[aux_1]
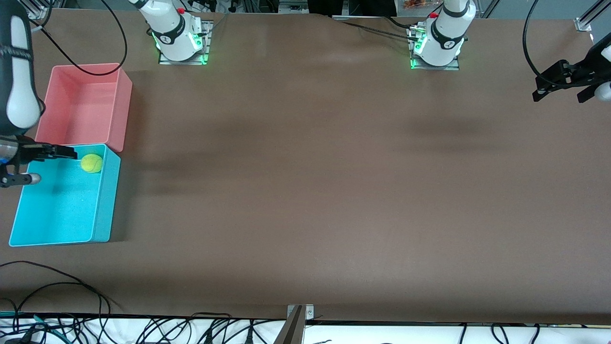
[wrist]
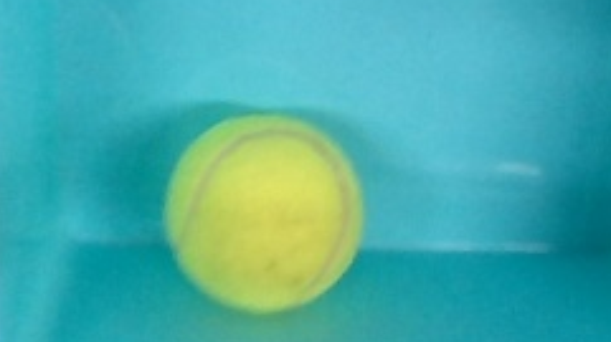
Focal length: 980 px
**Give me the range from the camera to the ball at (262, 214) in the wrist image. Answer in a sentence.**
The distance from the camera to the ball at (262, 214) in the wrist image comes out to 0.309 metres.

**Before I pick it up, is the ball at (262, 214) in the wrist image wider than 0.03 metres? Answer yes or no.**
yes

